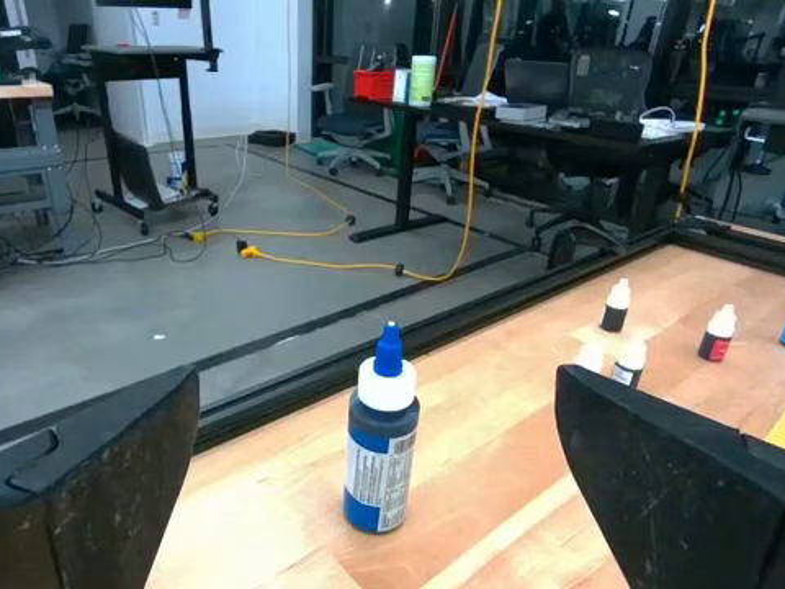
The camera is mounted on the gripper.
### What depth would a depth sensor at the camera report for the blue-topped bottle? Roughly is fine.
25 centimetres.

### In the real world, how wide is the blue-topped bottle? Roughly is fine.
3 centimetres.

